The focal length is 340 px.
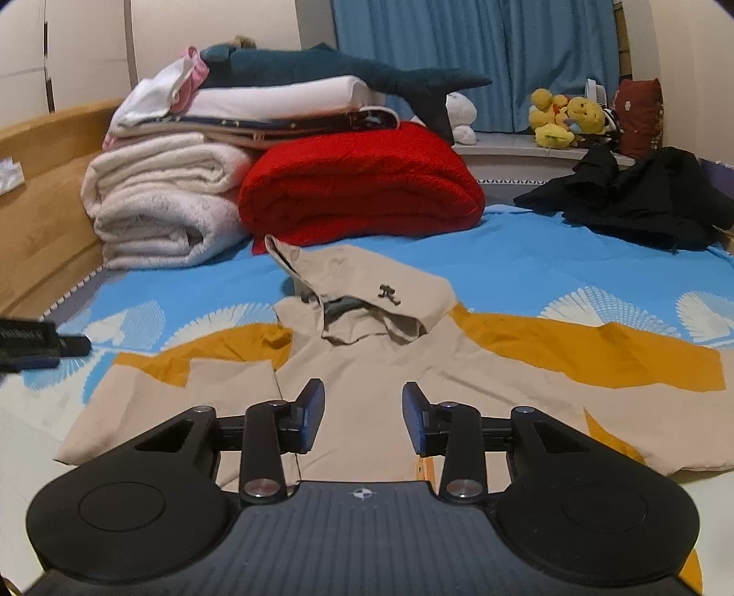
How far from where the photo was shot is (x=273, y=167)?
71.2cm

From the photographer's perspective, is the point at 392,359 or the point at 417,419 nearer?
the point at 417,419

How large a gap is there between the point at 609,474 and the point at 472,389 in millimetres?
342

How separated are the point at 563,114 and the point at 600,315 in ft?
3.635

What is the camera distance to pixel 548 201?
87.2 centimetres

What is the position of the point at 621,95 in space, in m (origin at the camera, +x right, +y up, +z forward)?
(1.150, 0.952, 0.986)

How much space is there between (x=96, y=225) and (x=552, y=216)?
138.3 centimetres

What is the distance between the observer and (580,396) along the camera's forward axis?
0.333m

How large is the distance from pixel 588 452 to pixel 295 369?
389mm

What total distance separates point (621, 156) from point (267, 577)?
1.613m

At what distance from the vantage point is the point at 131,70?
1030 mm

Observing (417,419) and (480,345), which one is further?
(480,345)

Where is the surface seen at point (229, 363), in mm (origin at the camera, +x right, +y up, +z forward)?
(-181, -74, 433)

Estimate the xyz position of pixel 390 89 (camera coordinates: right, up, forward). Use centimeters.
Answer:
(7.0, 59.1, 79.8)

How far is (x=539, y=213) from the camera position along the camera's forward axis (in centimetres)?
85.9

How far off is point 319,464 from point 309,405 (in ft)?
0.801

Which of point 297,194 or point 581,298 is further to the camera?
point 297,194

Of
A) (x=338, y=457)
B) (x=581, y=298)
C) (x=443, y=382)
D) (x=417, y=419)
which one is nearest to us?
(x=417, y=419)

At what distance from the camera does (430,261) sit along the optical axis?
683 mm

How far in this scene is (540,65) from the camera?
1410mm

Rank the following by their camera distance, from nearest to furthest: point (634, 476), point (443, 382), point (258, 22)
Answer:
1. point (634, 476)
2. point (443, 382)
3. point (258, 22)

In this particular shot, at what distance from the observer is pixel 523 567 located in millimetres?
36

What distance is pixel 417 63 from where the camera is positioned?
1.508 metres
